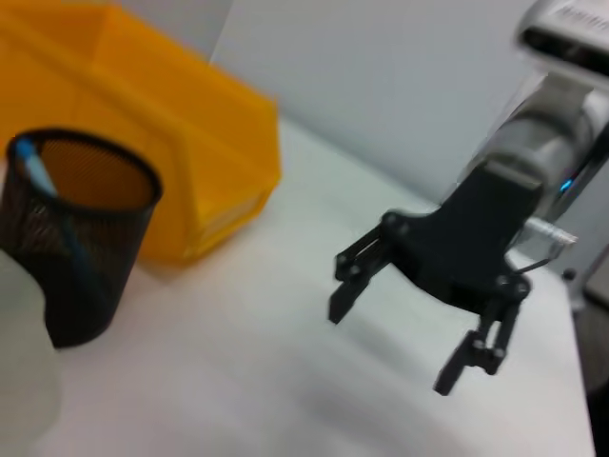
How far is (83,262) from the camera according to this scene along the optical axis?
31.7 centimetres

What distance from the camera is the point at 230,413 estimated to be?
363 millimetres

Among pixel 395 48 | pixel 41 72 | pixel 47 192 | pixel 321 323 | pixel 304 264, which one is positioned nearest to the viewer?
pixel 47 192

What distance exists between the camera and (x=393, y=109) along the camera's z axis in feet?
2.699

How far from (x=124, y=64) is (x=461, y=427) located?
0.421m

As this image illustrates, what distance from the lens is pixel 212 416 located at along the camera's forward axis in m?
0.355

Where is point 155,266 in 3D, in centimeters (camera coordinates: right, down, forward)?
(-10.9, 2.7, 44.6)

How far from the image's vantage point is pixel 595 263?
1.943m

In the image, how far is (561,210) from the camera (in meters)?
1.918

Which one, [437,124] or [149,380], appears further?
[437,124]

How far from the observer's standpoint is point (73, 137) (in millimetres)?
350

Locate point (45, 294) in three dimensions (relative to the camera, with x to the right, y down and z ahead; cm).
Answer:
(-13.9, 3.5, 32.1)

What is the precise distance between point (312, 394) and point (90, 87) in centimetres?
26.2

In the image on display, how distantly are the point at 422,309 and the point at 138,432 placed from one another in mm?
320

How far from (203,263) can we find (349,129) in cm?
44.2

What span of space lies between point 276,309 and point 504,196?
0.647 ft

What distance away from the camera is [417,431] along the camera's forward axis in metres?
0.422

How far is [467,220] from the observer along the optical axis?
35.9 centimetres

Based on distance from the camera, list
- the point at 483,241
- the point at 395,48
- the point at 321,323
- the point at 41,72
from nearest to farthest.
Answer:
the point at 483,241
the point at 41,72
the point at 321,323
the point at 395,48

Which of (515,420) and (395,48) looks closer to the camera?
(515,420)

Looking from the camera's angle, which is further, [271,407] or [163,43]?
[163,43]

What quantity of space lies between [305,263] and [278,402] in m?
0.179

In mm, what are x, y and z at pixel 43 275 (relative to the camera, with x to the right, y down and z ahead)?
(-137, 24, 315)
